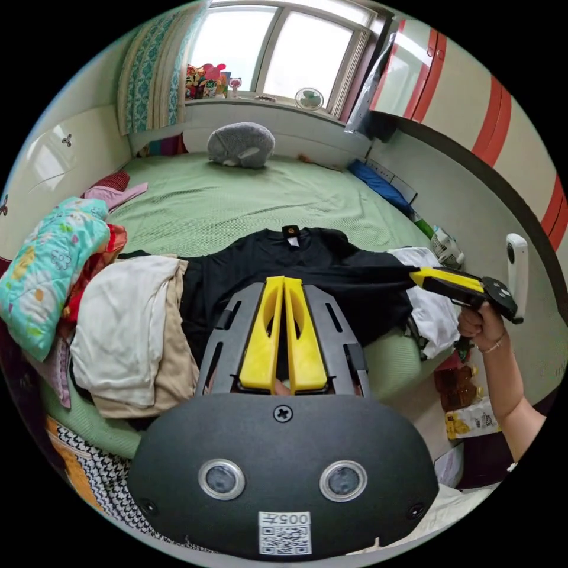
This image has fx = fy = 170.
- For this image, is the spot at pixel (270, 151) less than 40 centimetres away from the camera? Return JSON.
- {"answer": false}
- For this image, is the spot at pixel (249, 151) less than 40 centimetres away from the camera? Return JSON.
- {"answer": false}
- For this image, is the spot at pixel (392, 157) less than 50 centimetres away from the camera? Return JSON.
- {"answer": false}
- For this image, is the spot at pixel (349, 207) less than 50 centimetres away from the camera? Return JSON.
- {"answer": false}
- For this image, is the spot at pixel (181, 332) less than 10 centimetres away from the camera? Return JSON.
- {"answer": false}
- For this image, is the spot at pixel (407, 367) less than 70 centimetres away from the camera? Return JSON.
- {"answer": true}
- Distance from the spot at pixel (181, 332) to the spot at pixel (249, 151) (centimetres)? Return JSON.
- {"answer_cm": 113.3}
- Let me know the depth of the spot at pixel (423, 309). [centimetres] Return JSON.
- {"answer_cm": 42.9}
